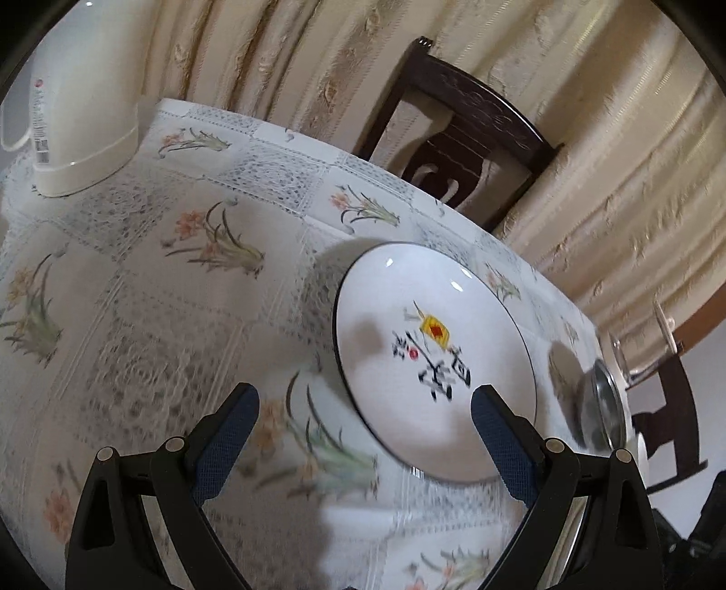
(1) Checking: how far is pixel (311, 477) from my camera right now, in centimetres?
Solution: 12
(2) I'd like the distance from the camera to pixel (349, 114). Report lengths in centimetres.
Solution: 50
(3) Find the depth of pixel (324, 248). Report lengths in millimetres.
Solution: 216
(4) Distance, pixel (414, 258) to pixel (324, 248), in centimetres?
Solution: 7
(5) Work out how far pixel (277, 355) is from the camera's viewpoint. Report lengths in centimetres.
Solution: 15
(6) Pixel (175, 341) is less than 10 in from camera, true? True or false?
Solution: true
